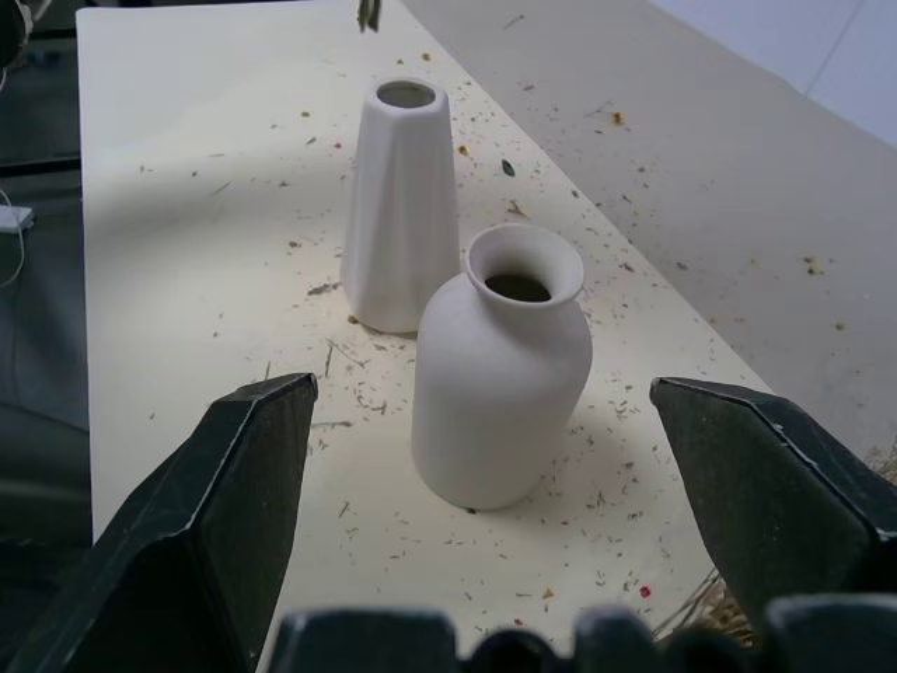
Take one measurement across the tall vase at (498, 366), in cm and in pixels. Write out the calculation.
Real span ≈ 7.1 cm
Edge pixels: (416, 361), (588, 372)
Span in pixels = √((588 − 416)² + (372 − 361)²) = 172 px
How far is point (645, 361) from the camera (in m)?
0.367
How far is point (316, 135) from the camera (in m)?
0.511
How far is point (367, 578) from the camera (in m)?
0.260
